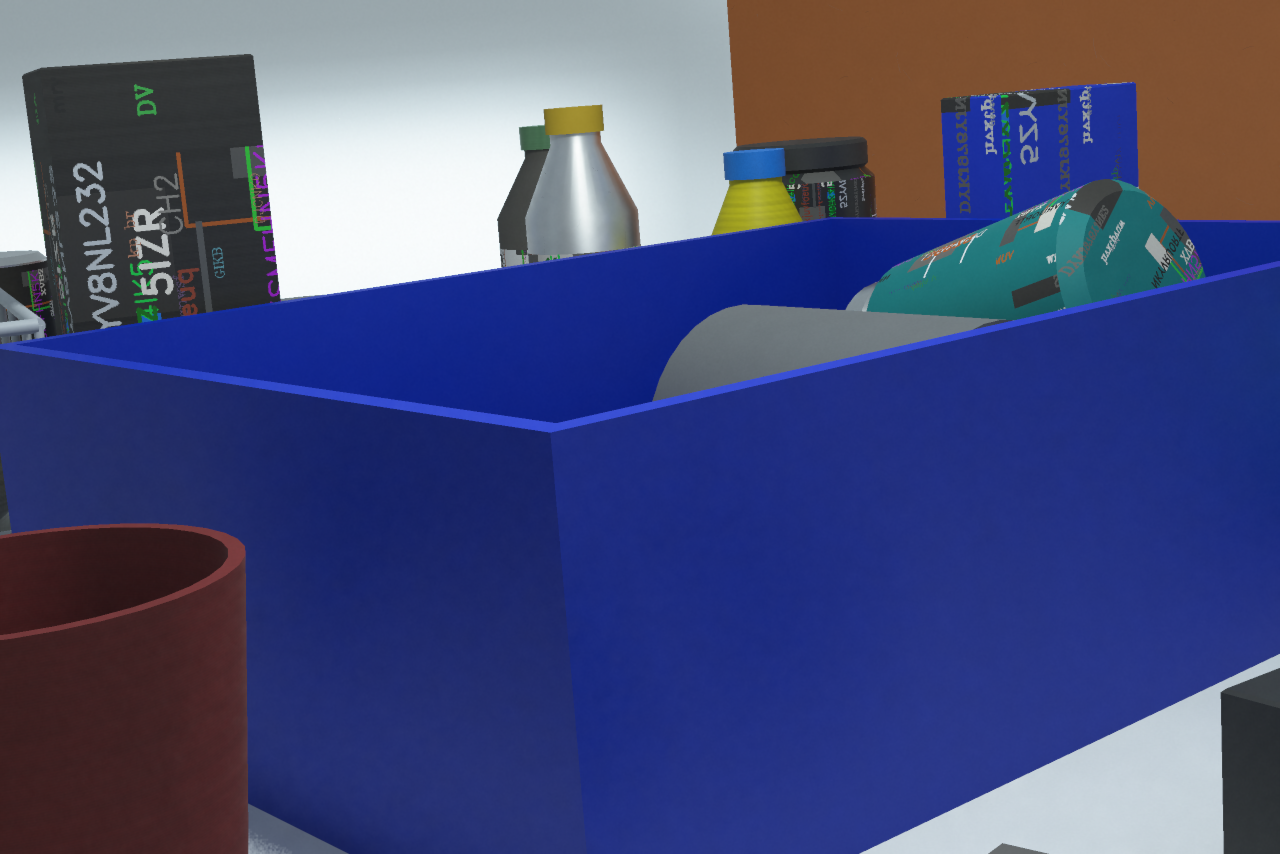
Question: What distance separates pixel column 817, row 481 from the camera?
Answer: ~16.8 in

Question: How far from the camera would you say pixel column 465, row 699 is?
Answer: ~16.4 in

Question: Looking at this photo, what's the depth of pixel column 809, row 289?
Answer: ~33.0 in

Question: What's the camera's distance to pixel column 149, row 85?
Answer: ~25.6 in

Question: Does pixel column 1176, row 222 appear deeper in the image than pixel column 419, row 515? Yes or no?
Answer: Yes

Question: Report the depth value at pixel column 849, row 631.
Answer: ~17.3 in

